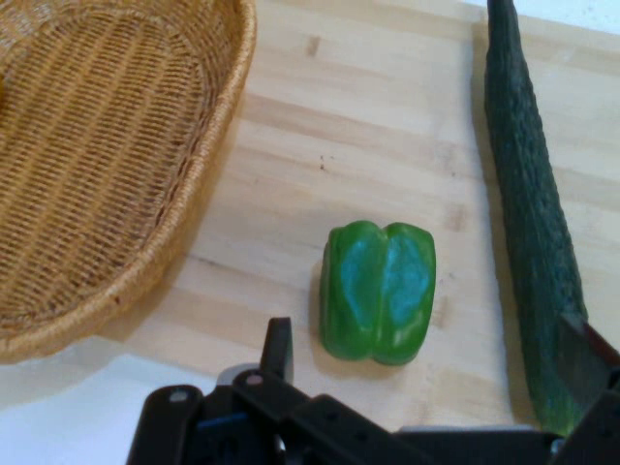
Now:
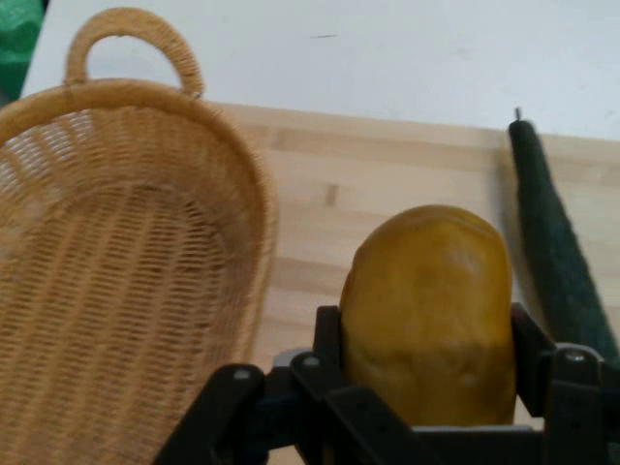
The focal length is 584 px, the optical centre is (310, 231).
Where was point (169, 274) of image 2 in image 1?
[149, 95]
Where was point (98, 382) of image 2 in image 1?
[74, 179]
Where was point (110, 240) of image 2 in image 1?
[96, 60]
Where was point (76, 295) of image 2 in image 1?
[59, 104]
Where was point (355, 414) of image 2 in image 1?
on the gripper
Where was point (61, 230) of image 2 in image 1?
[50, 45]
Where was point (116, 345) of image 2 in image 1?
[94, 150]
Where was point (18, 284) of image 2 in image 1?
[5, 88]
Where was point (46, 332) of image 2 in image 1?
[28, 132]
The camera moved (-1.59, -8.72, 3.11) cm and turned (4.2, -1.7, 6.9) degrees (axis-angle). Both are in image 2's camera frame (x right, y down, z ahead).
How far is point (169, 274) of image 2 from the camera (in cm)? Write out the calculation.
In image 1: (149, 95)
Lens distortion: small
Without the rotation = (149, 95) rotated by (-4.2, 1.7, -6.9) degrees = (157, 159)
Disparity in y = 159 - 274 = -115 px
Pixels from centre = 159 - 231 = -72 px
Depth = (focal length × move down - pixels from centre × move ahead) / disparity = (584 × (-8.72) - (-72) × 3.11) / (-115) = (-5092.48 - (-223.92)) / (-115) = -4868.56 / (-115) = 42.3 cm
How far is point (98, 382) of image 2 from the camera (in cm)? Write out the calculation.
In image 1: (74, 179)
Lens distortion: small
Without the rotation = (74, 179) rotated by (-4.2, 1.7, -6.9) degrees = (92, 249)
Disparity in y = 249 - 382 = -133 px
Pixels from centre = 249 - 231 = 18 px
Depth = (focal length × move down - pixels from centre × move ahead) / disparity = (584 × (-8.72) - 18 × 3.11) / (-133) = (-5092.48 - 55.98) / (-133) = -5148.46 / (-133) = 38.7 cm
